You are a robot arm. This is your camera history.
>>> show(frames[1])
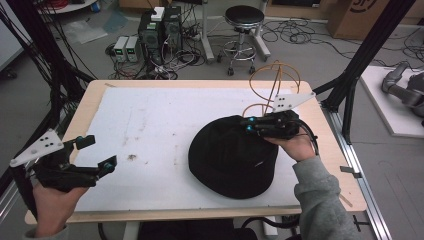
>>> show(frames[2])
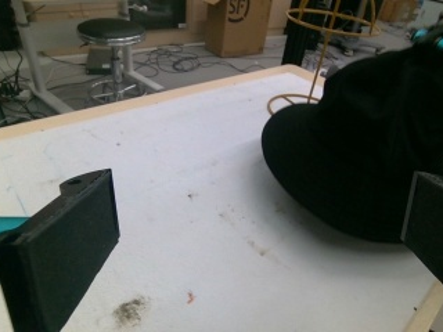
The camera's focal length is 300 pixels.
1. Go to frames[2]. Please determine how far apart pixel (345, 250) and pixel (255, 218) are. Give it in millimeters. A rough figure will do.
111
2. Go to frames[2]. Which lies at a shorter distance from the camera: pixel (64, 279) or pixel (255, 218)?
pixel (64, 279)
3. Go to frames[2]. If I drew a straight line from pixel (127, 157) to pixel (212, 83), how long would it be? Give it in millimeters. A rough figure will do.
321
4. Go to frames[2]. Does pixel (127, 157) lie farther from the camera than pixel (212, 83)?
No
